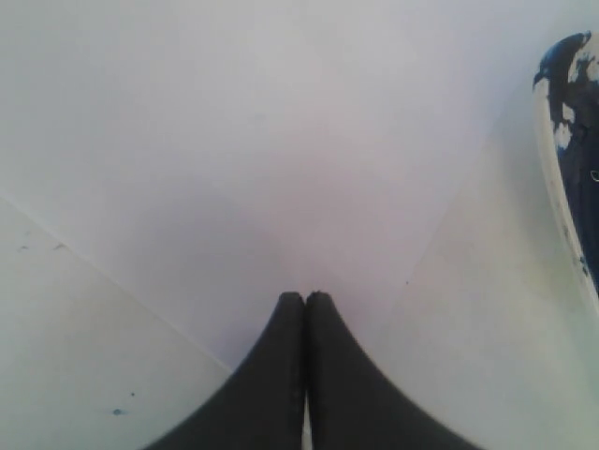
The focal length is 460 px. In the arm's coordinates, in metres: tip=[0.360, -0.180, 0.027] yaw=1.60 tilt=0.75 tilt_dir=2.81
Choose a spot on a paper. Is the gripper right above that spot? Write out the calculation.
Paper: pixel (281, 141)
Going straight down, the gripper lands at: (293, 329)
Offset right in the image: about -0.004 m
Offset up in the image: about 0.057 m
Image right, in the arm's axes = (cos(yaw), sin(yaw)) = (cos(1.60), sin(1.60)) = (-0.029, 1.000)
Image up, in the arm's axes = (-sin(yaw), cos(yaw)) = (-1.000, -0.029)
Move = offset right * image right + offset up * image up = -0.004 * (-0.029, 1.000) + 0.057 * (-1.000, -0.029) = (-0.057, -0.006) m
Target = tip + move = (0.360, -0.180) + (-0.057, -0.006) = (0.303, -0.186) m
Length of the move = sqrt((-0.057)^2 + (-0.006)^2) = 0.057 m
Lined up (within 0.02 m)? 0.057 >= 0.02, so no
